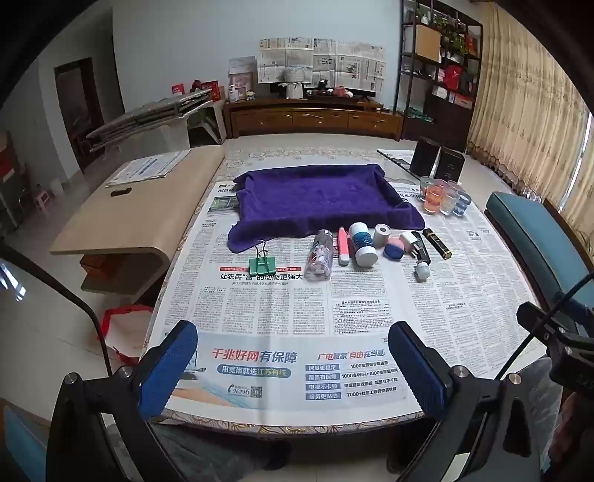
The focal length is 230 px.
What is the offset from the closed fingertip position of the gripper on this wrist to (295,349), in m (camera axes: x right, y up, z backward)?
(0.003, -0.082, -0.145)

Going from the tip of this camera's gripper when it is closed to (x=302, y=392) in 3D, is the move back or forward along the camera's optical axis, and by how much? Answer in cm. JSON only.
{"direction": "forward", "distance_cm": 10.7}

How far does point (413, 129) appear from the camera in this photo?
1995 millimetres

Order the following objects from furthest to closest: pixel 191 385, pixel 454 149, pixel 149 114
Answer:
pixel 454 149 → pixel 149 114 → pixel 191 385

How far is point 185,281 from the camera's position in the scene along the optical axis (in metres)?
0.35

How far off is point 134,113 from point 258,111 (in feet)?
3.91

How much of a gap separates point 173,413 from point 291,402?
152mm

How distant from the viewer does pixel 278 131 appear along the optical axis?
2.04 metres

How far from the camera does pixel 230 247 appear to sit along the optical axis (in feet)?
1.29

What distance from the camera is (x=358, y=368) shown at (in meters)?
0.25

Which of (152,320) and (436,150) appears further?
(436,150)

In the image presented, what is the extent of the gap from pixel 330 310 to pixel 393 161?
60.5 cm

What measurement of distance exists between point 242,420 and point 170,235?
34.0cm

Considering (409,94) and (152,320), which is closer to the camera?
(152,320)

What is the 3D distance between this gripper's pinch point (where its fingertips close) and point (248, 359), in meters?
0.17

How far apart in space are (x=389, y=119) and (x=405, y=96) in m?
0.54

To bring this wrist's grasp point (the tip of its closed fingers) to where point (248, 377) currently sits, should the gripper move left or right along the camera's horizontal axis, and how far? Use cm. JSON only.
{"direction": "left", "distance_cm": 5.4}

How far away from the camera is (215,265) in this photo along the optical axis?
372 millimetres

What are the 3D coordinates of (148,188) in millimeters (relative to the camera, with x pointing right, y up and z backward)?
(-379, 183, -489)

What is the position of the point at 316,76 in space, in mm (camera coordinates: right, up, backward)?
(224, 1797, -1722)

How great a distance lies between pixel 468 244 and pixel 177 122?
1607 mm

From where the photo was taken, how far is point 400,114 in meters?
1.95

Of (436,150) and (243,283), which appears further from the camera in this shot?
(436,150)

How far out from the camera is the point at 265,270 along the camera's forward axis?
1.174 feet

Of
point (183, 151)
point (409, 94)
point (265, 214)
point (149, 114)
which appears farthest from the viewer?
point (409, 94)

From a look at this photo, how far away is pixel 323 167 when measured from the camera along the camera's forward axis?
1.779 ft

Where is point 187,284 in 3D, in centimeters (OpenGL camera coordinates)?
(-17.4, -4.4, -34.4)
